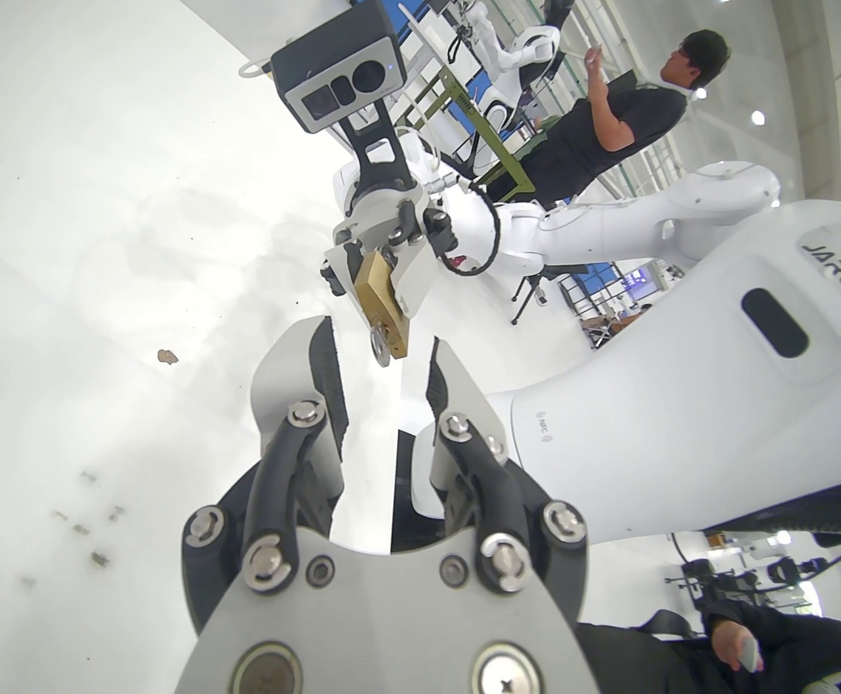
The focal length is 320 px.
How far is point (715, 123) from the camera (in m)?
3.98
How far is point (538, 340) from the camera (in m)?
3.65
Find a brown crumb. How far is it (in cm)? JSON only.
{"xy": [167, 357], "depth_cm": 23.3}
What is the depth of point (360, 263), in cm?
16.1
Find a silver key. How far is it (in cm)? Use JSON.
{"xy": [380, 344], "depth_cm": 14.9}
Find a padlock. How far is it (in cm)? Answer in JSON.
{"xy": [380, 296], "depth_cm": 14.0}
